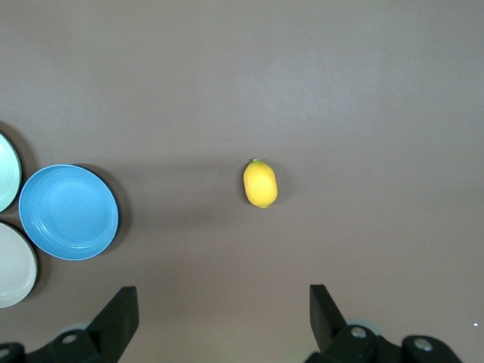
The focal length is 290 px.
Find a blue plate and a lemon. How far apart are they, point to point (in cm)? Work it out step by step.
Blue plate: pixel (68, 208), depth ~ 59.3 cm
Lemon: pixel (259, 178), depth ~ 52.3 cm
Gap across the image ~ 39.1 cm
Depth gap = 59.3 - 52.3 = 7.0 cm
Total distance = sqrt(gap across the image**2 + depth gap**2) = sqrt(39.1**2 + 7.0**2) = 39.7 cm
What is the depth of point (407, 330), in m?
0.637
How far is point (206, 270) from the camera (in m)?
0.621
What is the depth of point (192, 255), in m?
0.615
